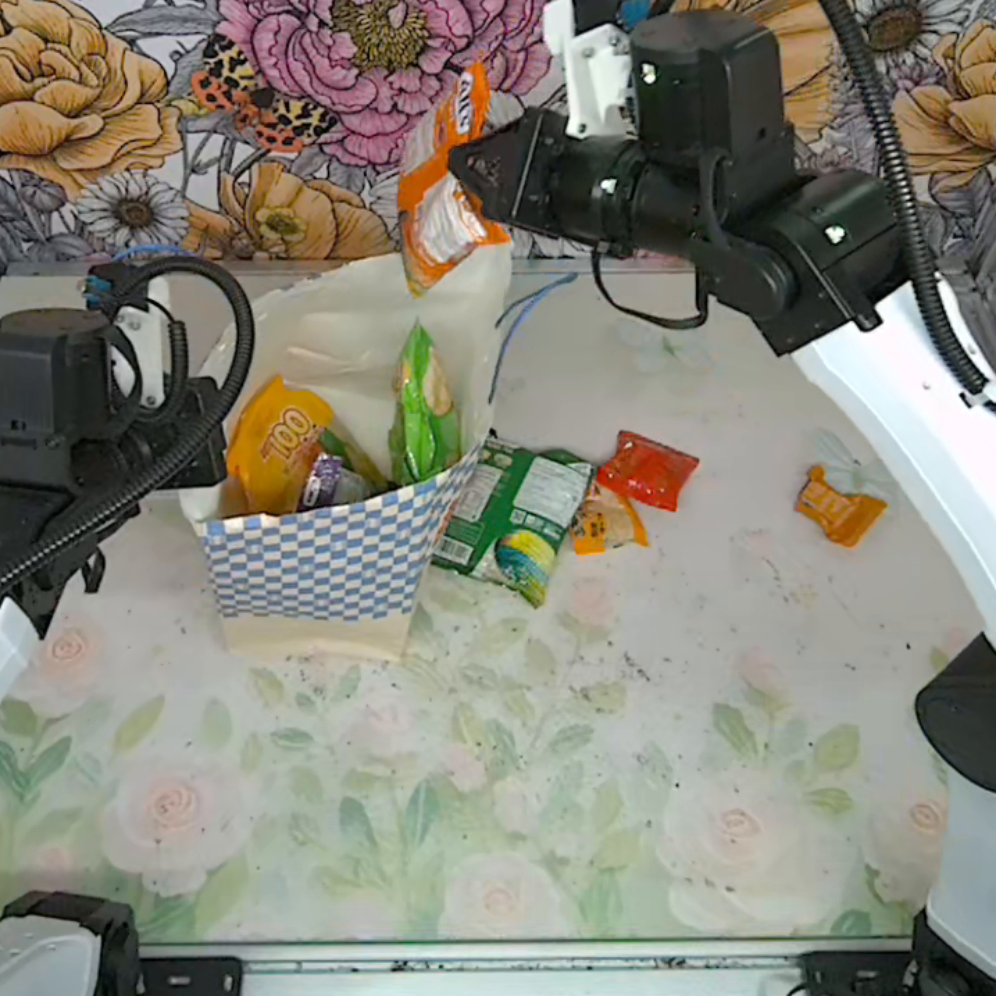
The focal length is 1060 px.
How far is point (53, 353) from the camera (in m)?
0.536
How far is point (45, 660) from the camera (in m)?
0.925
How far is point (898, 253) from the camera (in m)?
0.486
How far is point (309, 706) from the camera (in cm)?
89.8
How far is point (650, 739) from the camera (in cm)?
88.9
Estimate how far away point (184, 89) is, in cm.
107.9
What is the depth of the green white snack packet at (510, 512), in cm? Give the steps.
True size: about 13.4 cm
Edge pixels: (482, 576), (538, 447)
Apparent size = sqrt((538 - 482)^2 + (576 - 447)^2) = 141 px
Depth = focal length * true size / apparent size = 1060 * 13.4 / 141 = 100.7 cm
